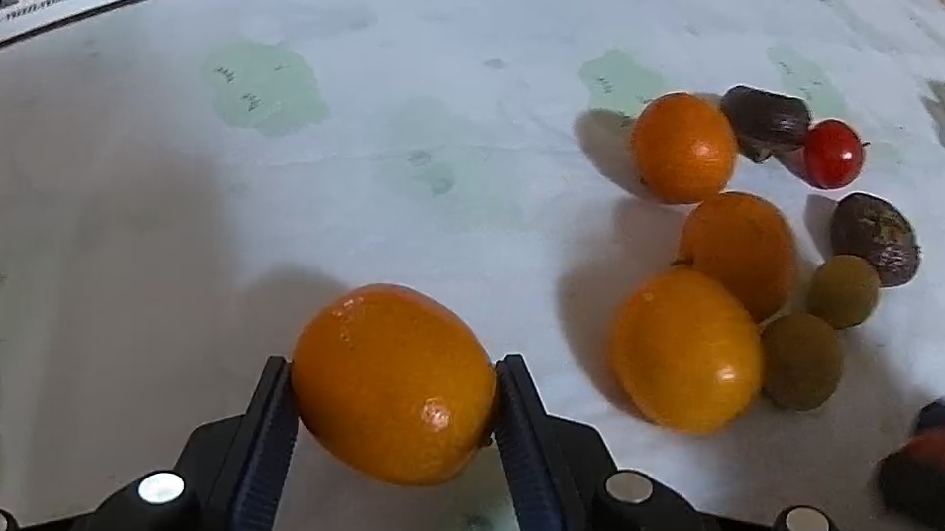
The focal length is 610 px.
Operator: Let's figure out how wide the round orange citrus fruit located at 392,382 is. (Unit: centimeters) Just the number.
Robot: 3.9
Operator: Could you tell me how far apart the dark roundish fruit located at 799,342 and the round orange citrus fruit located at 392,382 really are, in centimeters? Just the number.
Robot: 11.9
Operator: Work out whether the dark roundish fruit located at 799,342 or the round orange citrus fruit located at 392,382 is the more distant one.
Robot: dark roundish fruit
